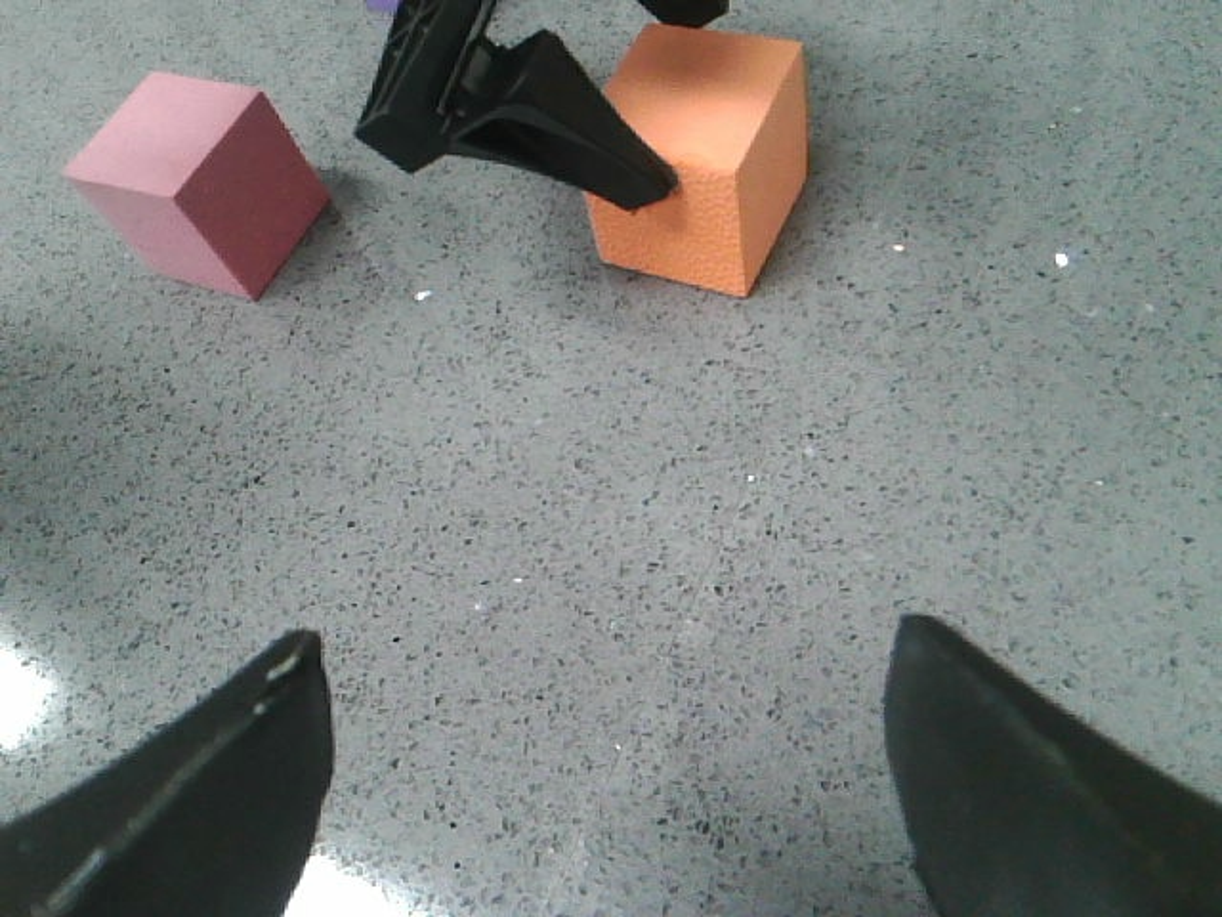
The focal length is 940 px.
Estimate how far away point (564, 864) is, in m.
0.255
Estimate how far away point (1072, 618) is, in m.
0.262
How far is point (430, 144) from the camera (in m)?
0.284
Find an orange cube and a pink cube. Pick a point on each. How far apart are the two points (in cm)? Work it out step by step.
Orange cube: at (715, 100), depth ≈ 30.8 cm
Pink cube: at (193, 170), depth ≈ 34.4 cm
Difference in the image plane ≈ 18.6 cm
Depth difference = 34.4 − 30.8 = 3.6 cm
Straight-line distance = √(difference in the image plane² + depth difference²) = √(18.6² + 3.6²) = 18.9 cm
